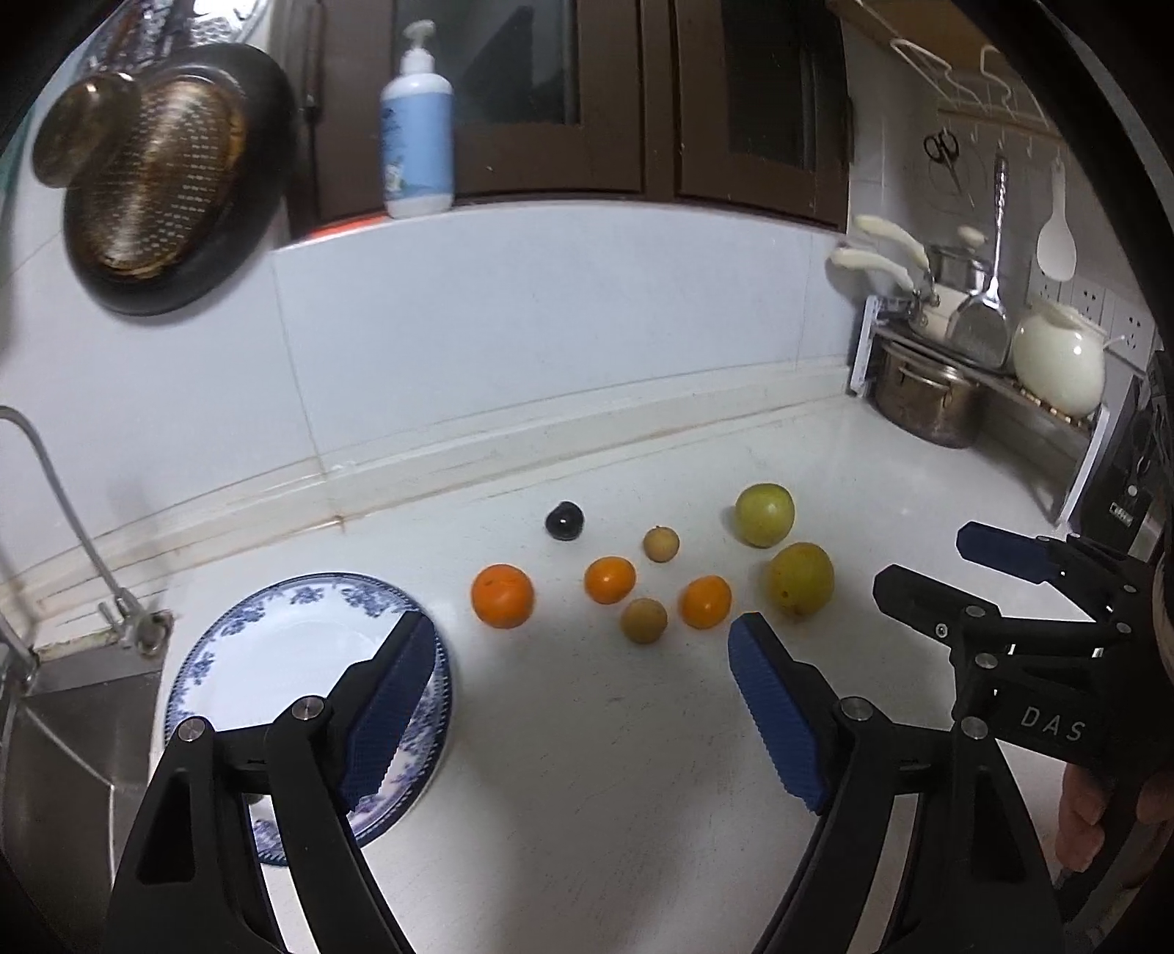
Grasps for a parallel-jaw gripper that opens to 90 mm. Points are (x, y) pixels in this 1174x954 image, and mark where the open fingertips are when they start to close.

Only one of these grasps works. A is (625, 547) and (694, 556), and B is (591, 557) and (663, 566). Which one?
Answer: A

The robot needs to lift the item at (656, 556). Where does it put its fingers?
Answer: [[613, 558], [704, 548]]

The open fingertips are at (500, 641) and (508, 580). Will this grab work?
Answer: Yes

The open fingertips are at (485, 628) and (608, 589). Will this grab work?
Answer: No

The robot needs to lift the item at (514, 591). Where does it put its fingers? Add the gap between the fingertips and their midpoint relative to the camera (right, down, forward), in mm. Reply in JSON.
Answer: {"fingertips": [[440, 622], [568, 591]], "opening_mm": 87, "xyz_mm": [-50, 71, 285]}

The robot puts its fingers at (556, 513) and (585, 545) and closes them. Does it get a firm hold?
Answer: Yes

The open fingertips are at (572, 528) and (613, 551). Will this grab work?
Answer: No

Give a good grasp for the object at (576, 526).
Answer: [[541, 517], [599, 539]]

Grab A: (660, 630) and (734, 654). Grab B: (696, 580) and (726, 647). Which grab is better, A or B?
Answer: B

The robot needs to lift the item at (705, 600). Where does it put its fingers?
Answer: [[666, 603], [742, 622]]

